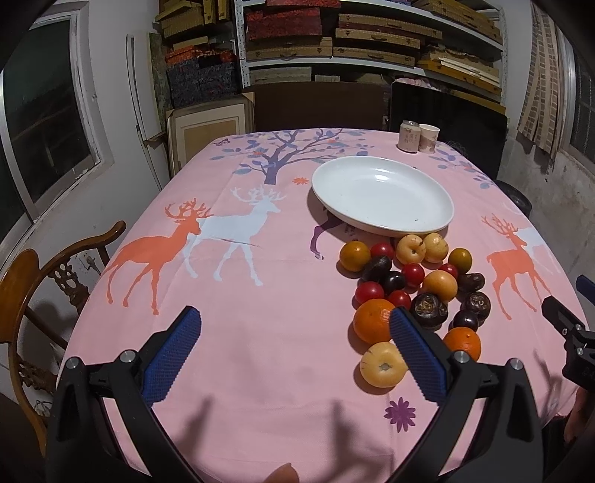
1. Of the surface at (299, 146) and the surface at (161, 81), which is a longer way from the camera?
the surface at (161, 81)
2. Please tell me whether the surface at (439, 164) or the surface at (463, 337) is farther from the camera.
the surface at (439, 164)
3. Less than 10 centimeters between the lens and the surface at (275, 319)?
no
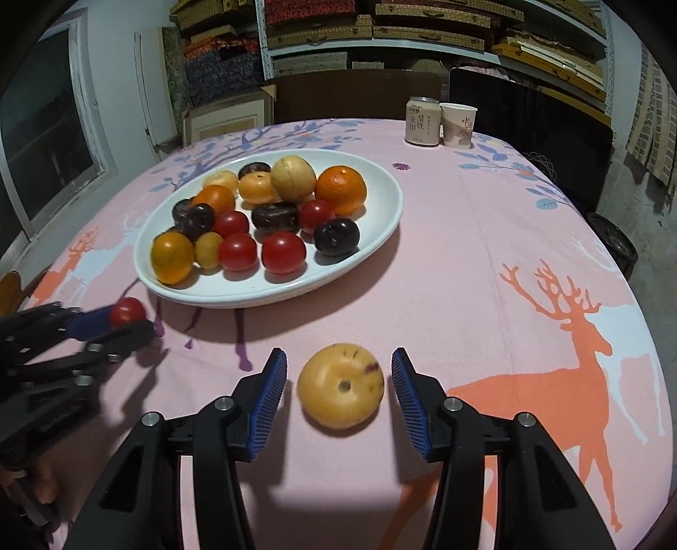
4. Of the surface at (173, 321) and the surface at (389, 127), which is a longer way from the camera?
the surface at (389, 127)
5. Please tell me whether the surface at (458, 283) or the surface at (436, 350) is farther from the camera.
the surface at (458, 283)
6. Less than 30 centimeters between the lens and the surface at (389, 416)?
yes
